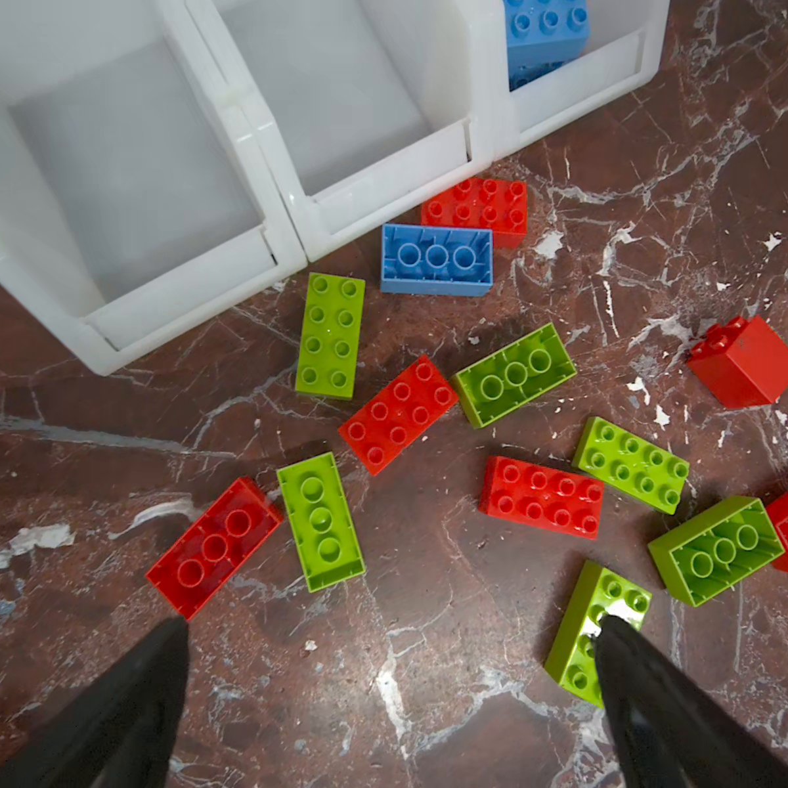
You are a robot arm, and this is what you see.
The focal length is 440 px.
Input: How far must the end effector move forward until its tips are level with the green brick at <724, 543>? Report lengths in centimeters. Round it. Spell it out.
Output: thirteen centimetres
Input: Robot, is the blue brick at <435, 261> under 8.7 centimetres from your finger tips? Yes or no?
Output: no
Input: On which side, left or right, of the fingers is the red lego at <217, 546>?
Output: left
